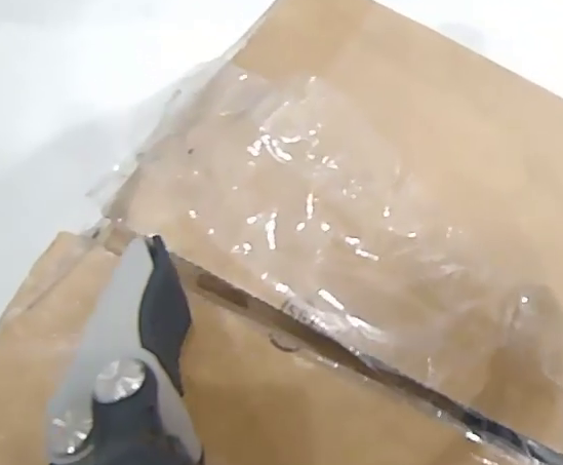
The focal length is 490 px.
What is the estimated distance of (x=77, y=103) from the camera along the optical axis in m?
0.349

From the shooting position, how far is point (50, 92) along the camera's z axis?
0.350 meters

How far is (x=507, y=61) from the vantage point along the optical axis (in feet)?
1.200

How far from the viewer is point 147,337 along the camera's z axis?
0.100 metres

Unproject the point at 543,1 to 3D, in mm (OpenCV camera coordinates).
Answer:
(223, -206, 383)

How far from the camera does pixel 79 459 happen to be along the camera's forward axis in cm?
8.2

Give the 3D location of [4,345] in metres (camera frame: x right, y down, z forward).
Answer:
(-0.069, 0.028, 0.140)

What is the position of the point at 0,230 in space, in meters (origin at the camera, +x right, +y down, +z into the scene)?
(-0.164, -0.001, 0.327)

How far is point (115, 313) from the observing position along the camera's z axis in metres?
0.103

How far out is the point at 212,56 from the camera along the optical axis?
35.9cm

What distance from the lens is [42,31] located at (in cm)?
36.2

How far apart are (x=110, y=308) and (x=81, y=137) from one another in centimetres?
26.6

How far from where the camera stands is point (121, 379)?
0.086 meters

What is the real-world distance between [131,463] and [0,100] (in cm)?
33.8
